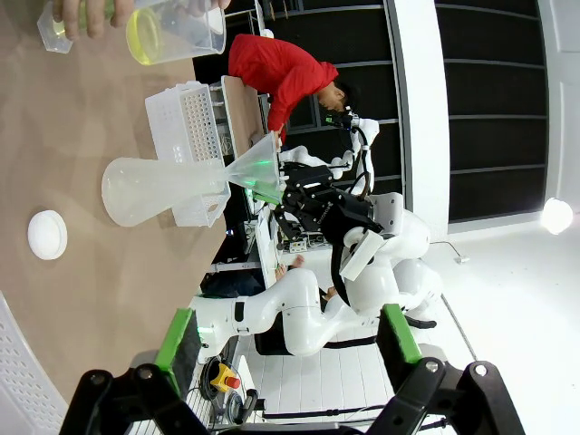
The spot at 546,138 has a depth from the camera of 409.4 centimeters.
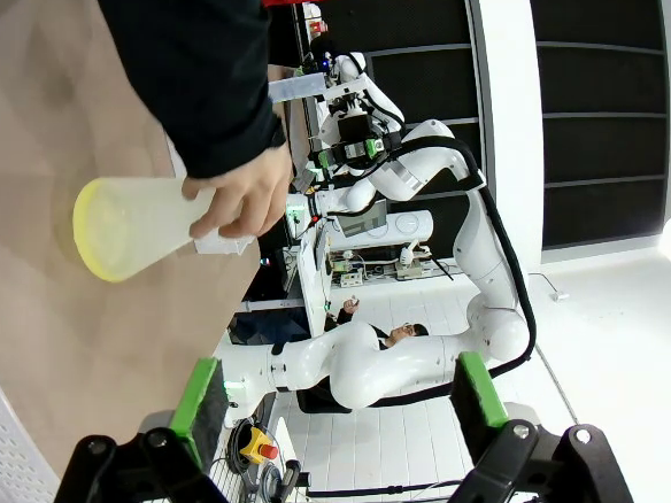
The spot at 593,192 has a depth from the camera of 455.3 centimeters.
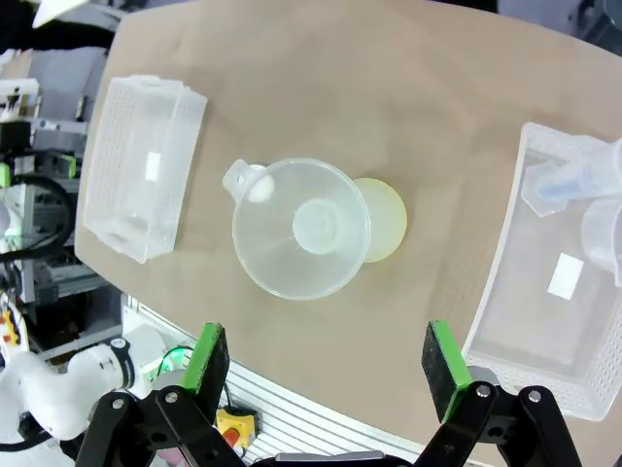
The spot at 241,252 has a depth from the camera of 25.4 centimeters.
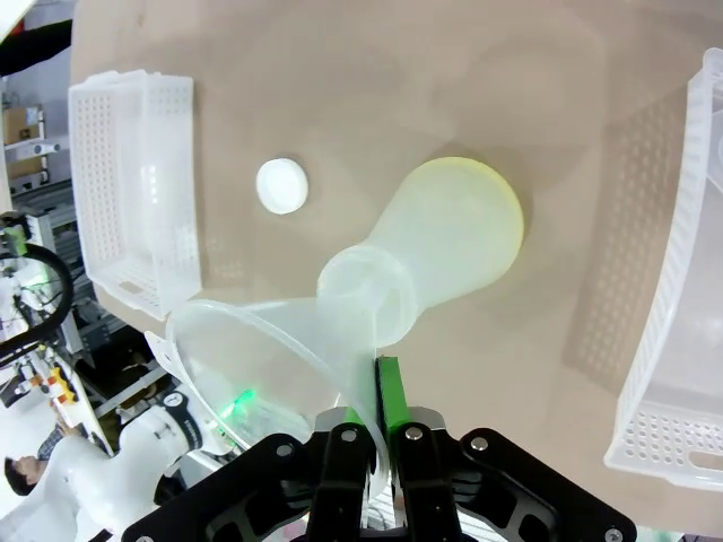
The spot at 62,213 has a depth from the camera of 142.7 centimeters.
